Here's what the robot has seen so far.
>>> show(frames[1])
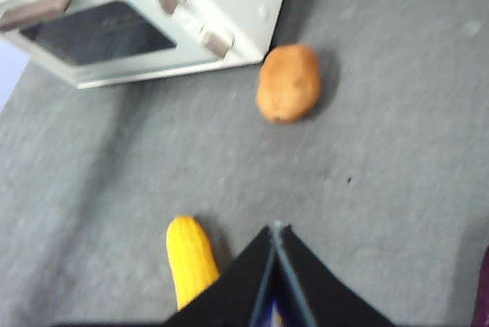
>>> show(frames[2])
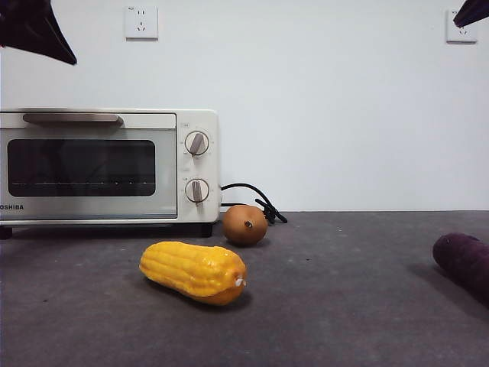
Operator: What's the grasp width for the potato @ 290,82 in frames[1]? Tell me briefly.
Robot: Looks like 6.4cm.
